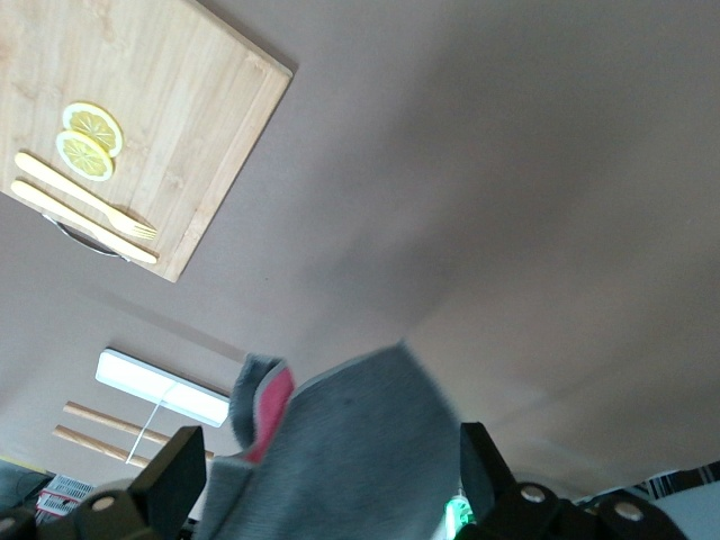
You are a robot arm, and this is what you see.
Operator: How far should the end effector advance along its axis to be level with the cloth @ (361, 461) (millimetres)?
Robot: Estimated 82 millimetres.
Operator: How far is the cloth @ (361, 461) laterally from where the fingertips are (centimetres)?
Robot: Should be 1.1 centimetres to the right.
